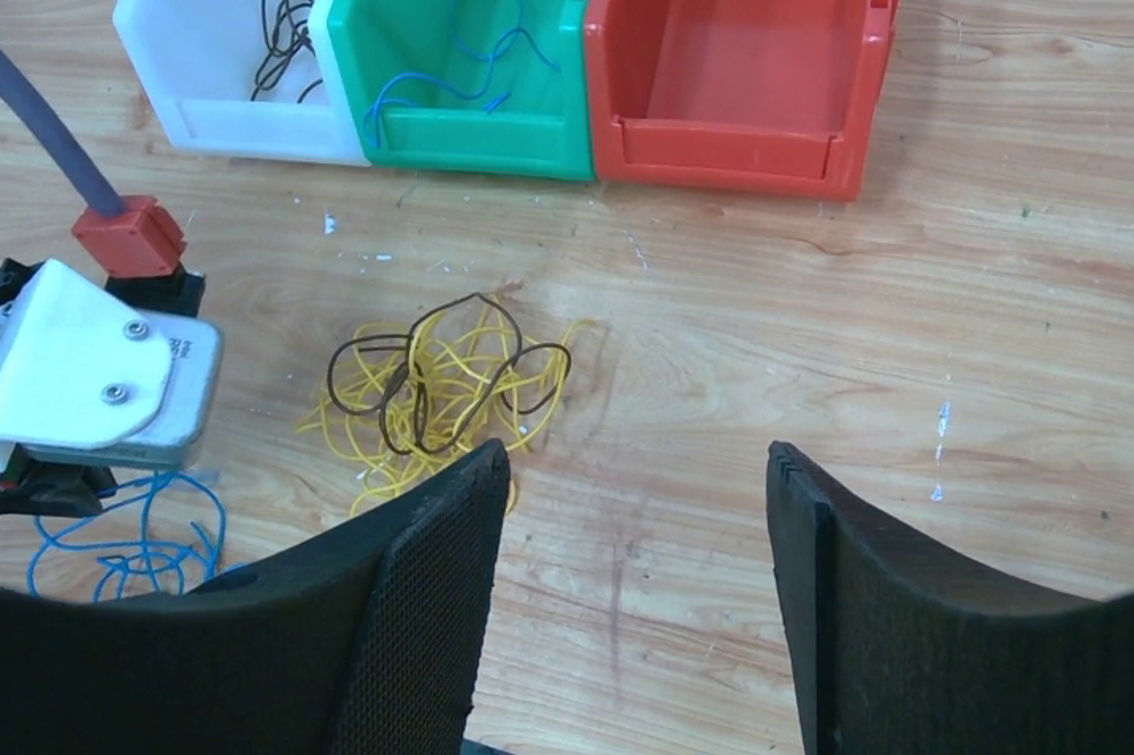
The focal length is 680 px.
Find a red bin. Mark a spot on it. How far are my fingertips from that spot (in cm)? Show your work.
Where the fingertips would meet: at (639, 460), depth ~ 14.9 cm
Red bin: at (735, 76), depth ~ 34.8 cm
Forward = object depth - fingertip depth = 34.8 - 14.9 = 19.9 cm
Right of the fingertips ~ 4.1 cm
Down from the fingertips ~ -17.0 cm
Distance = sqrt(forward**2 + right**2 + down**2) = sqrt(19.9**2 + 4.1**2 + (-17.0)**2) = 26.5 cm
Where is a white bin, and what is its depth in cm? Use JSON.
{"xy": [189, 34], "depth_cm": 35.8}
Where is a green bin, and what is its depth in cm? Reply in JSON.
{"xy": [487, 116], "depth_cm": 31.6}
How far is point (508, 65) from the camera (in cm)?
37.5
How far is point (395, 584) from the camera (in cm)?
8.4
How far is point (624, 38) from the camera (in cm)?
29.9
